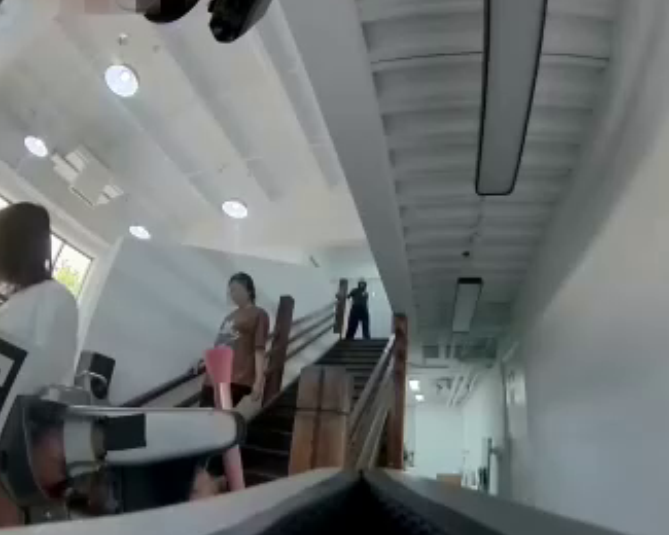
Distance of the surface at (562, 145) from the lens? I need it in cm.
Roughly 192.0 centimetres from the viewpoint.
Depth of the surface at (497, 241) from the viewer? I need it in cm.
It's 316.6 centimetres away.
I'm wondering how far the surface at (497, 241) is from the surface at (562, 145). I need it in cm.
I'd say 141.0 centimetres.
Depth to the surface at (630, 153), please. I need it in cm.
Around 123.2 centimetres.
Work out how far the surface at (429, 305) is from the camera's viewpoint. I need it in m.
The camera is 4.835 metres from the surface at (429, 305).
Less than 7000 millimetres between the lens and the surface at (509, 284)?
Yes.
